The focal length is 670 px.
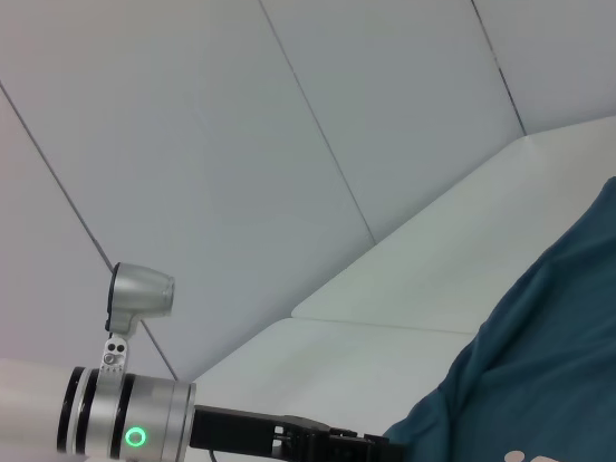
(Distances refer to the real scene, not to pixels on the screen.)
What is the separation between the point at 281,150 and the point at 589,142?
46.3 centimetres

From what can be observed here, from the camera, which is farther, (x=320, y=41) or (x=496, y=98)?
(x=496, y=98)

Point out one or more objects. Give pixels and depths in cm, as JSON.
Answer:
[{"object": "wall", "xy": [215, 111], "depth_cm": 95.8}]

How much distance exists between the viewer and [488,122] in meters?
1.219

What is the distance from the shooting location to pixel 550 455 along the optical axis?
452 mm

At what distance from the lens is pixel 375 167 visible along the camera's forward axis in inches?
43.19

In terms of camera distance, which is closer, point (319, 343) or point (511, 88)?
point (319, 343)

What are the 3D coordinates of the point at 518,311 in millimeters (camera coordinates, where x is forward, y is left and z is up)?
(645, -199, -77)

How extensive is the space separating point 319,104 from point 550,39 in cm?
39.8

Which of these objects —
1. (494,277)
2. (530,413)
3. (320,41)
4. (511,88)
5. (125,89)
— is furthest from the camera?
(511,88)

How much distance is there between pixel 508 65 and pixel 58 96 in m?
0.760

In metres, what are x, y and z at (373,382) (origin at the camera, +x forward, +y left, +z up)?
(0.672, -0.065, -0.150)

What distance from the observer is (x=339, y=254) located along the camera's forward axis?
106.2 cm

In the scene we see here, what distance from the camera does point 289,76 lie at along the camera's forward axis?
1017 mm

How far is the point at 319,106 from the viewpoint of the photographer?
104.4cm

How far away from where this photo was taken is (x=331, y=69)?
1.054 metres

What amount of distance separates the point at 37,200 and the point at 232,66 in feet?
1.077

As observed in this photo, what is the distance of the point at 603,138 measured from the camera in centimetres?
100.8
